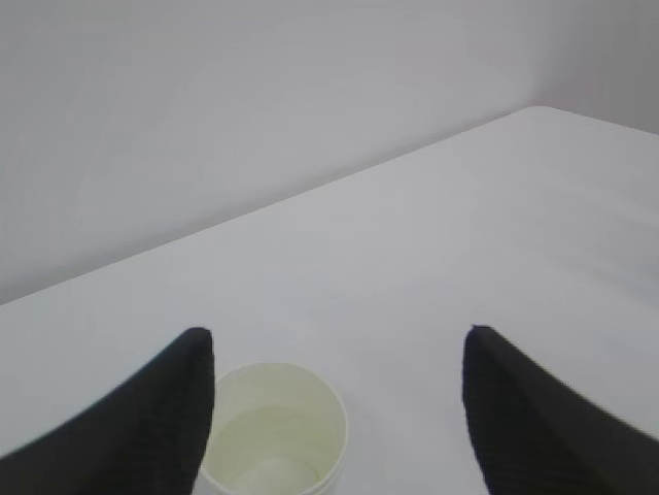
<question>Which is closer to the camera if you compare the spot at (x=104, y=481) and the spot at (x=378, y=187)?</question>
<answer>the spot at (x=104, y=481)</answer>
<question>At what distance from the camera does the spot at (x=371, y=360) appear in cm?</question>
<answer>36.9 cm</answer>
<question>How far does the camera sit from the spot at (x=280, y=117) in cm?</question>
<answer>53.9 cm</answer>
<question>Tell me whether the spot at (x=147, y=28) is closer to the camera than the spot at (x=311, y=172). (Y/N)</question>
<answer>Y</answer>
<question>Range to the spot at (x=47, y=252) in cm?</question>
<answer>45.3 cm</answer>
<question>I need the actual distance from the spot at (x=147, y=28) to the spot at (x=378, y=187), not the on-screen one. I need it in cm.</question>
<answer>30.4 cm</answer>
